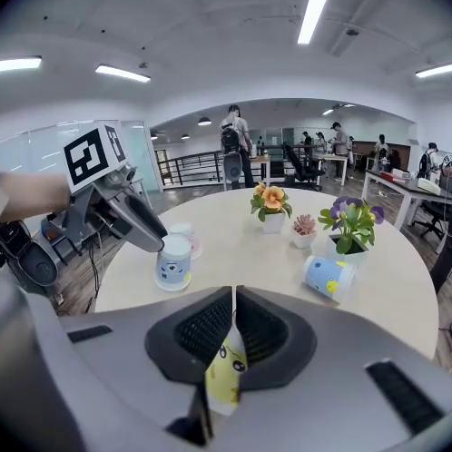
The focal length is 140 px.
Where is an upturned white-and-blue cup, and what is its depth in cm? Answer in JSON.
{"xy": [175, 262], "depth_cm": 19.4}
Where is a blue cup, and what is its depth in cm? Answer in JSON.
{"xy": [328, 276], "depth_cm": 18.3}
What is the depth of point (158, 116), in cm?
309.5
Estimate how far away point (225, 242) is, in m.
0.38
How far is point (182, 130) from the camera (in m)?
4.08
